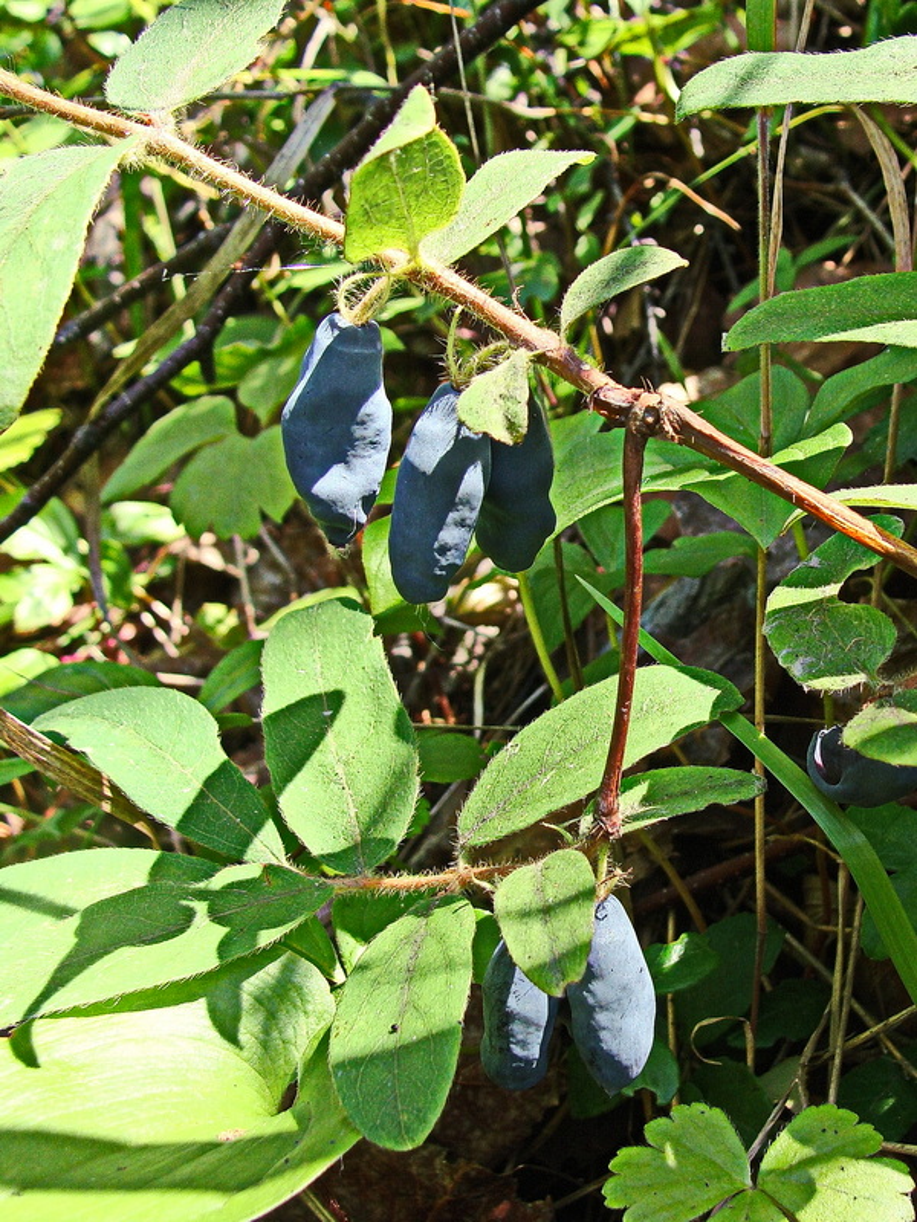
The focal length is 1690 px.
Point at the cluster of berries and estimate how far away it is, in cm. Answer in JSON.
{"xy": [425, 475], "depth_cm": 15.2}
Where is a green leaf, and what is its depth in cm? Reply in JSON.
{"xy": [584, 749], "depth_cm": 17.9}
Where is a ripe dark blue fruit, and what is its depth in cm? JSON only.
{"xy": [338, 426], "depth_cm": 15.5}
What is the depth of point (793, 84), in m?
0.16
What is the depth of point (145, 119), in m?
0.17
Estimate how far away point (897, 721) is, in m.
0.16
